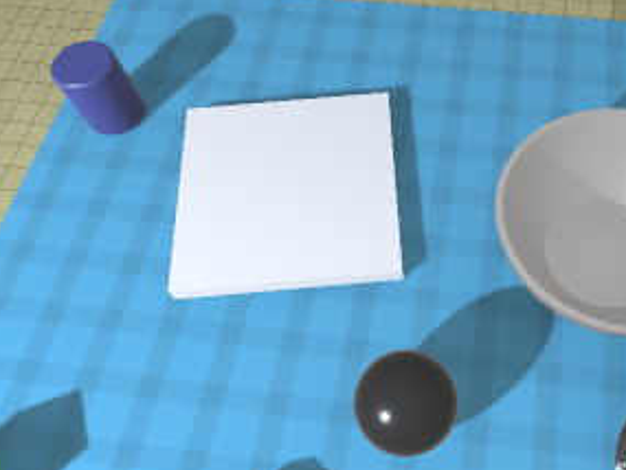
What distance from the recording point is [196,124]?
1.077 feet

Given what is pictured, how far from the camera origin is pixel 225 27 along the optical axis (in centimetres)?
37.2

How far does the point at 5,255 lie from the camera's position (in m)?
0.318

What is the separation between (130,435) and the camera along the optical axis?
10.28 inches

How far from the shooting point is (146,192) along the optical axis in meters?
0.323

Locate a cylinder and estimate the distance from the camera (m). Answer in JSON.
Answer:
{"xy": [97, 86], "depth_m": 0.316}

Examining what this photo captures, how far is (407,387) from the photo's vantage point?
20.8 cm

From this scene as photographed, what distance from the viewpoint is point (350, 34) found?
13.94 inches

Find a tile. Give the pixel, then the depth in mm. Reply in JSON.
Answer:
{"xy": [286, 196], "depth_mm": 296}

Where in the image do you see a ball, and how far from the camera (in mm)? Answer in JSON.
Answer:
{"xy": [405, 403], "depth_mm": 206}

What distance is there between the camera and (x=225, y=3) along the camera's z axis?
382 mm
